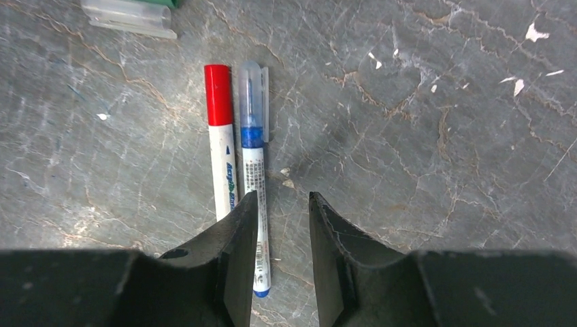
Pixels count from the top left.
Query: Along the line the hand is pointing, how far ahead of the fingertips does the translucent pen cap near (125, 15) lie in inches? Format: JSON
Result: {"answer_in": 2.7}
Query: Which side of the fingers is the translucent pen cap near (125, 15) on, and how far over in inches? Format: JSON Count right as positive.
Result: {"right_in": -3.1}
